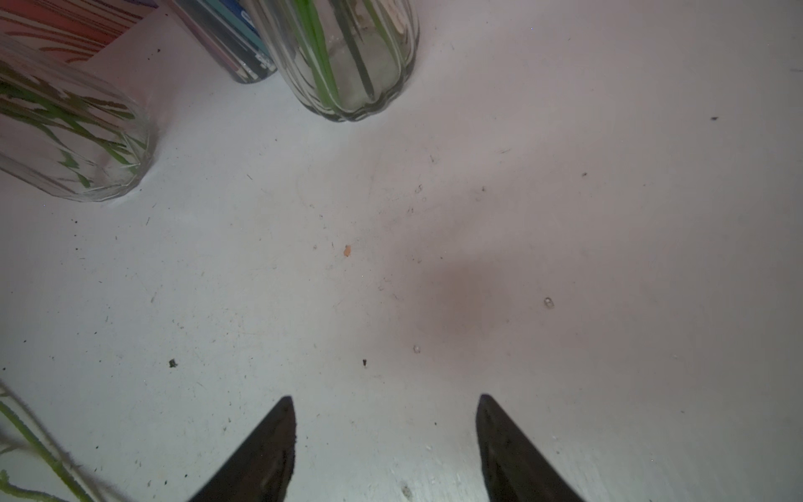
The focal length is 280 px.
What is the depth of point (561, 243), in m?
0.159
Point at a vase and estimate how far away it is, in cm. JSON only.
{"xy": [341, 46], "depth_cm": 16.7}
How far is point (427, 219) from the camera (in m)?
0.186
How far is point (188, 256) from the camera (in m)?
0.245
